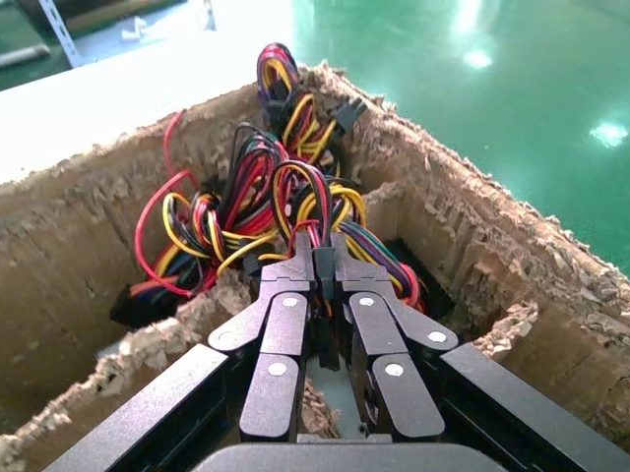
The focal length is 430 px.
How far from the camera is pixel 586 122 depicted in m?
1.690

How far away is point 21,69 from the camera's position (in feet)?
7.095

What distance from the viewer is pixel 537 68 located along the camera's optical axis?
1917 millimetres

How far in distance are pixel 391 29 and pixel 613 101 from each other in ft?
3.407

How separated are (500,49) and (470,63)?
18.7 cm

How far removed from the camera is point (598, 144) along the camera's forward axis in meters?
1.604

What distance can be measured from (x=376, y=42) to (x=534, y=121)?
84.8 centimetres

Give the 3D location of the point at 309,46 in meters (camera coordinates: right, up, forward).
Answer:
(-0.029, 0.939, 2.134)

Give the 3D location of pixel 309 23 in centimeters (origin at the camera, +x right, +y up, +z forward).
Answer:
(-3.1, 112.9, 228.0)

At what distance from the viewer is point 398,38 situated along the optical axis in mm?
2122

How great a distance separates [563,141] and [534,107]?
0.685ft

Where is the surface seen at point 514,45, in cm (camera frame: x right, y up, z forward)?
(91.7, 87.9, 202.8)

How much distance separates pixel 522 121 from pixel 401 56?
25.51 inches

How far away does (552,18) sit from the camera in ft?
7.039

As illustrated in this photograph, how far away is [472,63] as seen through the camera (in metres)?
1.956

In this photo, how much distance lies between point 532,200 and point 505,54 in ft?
2.976

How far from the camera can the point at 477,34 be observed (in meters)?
2.095

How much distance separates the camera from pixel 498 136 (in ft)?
5.422
